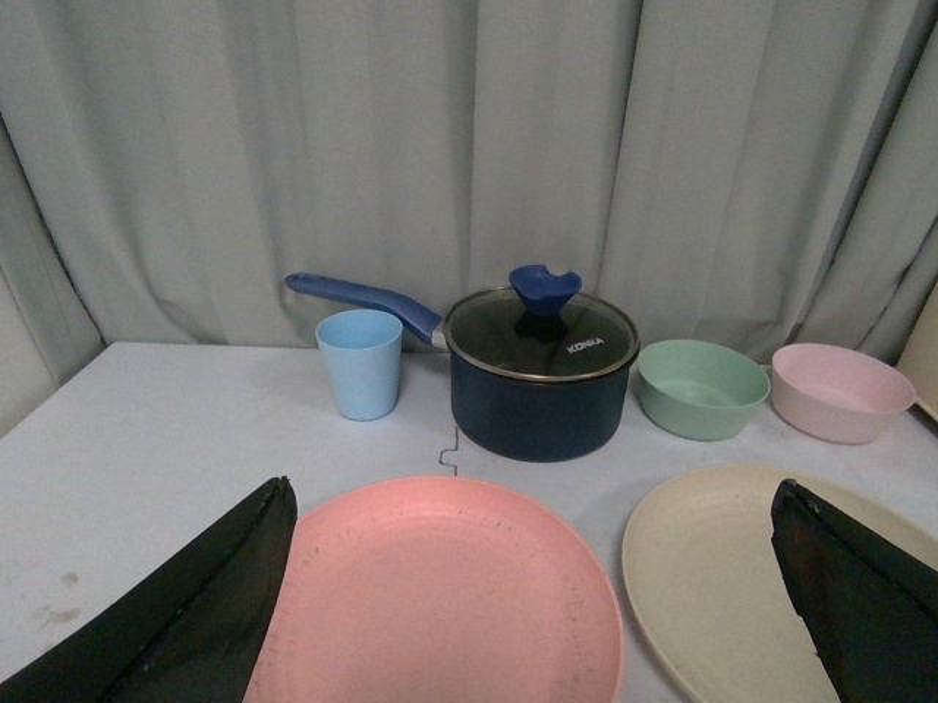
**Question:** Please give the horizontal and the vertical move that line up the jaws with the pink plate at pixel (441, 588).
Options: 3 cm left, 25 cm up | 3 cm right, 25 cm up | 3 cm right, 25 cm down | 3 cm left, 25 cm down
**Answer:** 3 cm left, 25 cm down

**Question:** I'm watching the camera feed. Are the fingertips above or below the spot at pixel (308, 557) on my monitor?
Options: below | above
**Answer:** above

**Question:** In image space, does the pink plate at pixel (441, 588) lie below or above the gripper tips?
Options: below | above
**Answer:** below

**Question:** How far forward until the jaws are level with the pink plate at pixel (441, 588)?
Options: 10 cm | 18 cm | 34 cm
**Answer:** 18 cm

